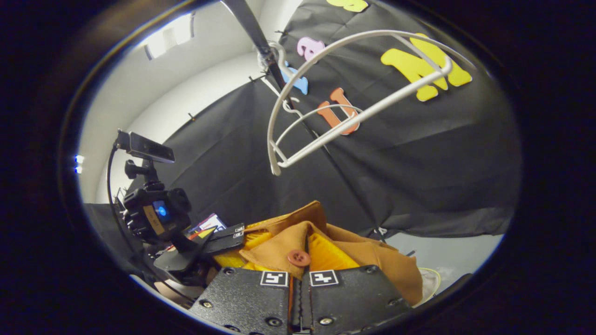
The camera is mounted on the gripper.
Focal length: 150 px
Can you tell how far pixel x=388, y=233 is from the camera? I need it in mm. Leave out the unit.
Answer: 1015
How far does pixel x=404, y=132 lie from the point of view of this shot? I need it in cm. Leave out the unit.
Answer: 53.6
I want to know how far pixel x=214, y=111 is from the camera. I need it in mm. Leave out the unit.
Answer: 966
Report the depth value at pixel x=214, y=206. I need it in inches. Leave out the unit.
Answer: 42.4
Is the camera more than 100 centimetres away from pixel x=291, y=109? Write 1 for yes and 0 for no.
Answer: 0
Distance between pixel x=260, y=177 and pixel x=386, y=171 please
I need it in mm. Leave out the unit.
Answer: 914
